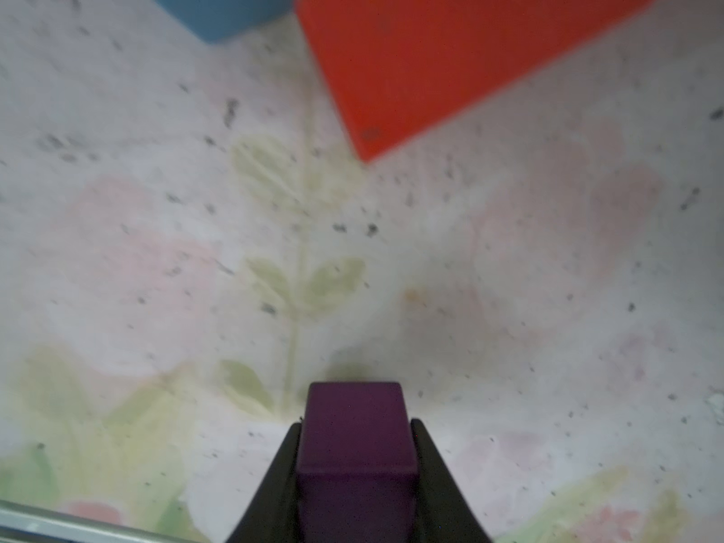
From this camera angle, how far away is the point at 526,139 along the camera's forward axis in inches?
3.55

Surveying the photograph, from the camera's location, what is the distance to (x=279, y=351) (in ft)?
0.349

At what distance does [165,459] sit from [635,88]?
0.644ft

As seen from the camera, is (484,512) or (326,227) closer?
(326,227)

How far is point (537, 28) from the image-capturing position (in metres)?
0.056

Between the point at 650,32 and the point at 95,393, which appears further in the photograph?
the point at 95,393

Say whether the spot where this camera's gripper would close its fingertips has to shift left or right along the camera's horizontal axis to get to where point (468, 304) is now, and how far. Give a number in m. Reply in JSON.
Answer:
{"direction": "right", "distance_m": 0.039}

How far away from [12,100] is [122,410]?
96 millimetres

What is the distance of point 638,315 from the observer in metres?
0.112

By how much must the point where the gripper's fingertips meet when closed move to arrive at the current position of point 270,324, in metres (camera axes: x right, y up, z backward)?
(-0.028, 0.033, -0.007)

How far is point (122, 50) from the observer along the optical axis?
0.247 ft

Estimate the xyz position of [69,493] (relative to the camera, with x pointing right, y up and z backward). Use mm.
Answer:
(-119, -84, -120)

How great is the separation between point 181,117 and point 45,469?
139 millimetres

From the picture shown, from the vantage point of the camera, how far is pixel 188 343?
4.05 inches

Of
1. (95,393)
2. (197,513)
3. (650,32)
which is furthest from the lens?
(197,513)

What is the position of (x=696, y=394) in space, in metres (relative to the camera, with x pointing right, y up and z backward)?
(0.131, -0.045, -0.125)

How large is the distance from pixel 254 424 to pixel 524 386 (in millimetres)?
104

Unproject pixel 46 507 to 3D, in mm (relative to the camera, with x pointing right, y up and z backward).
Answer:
(-130, -90, -121)

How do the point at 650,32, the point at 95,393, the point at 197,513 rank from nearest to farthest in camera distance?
the point at 650,32, the point at 95,393, the point at 197,513

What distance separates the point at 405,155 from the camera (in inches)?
3.50

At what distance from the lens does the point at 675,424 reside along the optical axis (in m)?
0.130

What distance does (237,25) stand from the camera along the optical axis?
0.243ft

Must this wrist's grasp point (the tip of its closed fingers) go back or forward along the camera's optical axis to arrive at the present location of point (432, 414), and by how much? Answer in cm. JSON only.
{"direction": "forward", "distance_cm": 2.4}

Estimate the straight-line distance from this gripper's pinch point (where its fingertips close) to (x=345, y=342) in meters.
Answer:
0.029

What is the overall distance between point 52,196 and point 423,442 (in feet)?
0.409

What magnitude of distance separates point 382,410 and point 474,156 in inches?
2.93

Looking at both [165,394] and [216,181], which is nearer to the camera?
[216,181]
